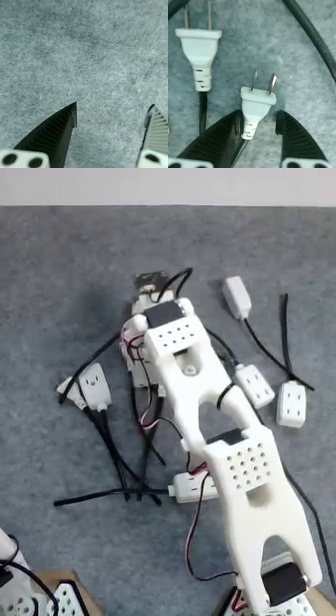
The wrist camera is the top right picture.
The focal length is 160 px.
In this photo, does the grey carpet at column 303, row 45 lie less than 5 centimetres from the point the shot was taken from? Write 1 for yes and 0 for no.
0
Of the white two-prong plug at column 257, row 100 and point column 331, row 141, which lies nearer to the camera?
white two-prong plug at column 257, row 100
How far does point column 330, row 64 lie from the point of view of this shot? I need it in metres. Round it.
0.10
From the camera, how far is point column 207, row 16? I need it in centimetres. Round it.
10
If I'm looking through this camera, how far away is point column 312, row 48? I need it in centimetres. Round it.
11
